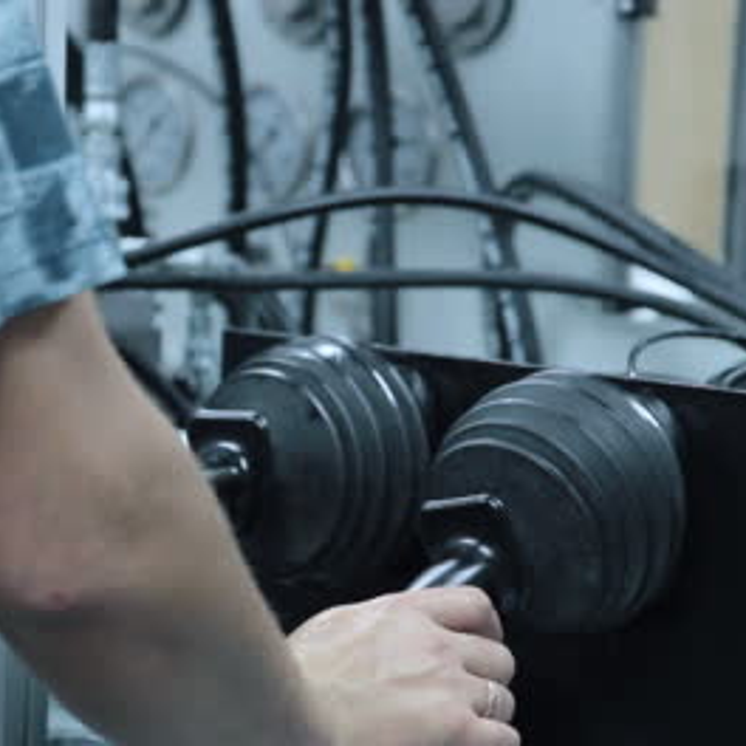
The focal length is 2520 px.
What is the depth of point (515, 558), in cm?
123.6
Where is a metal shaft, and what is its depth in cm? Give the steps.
Position in the image: (464, 569)
Edge pixels: (411, 583), (501, 566)
Apparent size = sqrt((501 - 411)^2 + (583 - 566)^2) = 92 px
True size ≈ 4.5 cm
Depth = focal length * true size / apparent size = 2520 * 4.5 / 92 = 123.3 cm
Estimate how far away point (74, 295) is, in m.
0.925
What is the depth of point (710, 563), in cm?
124.1
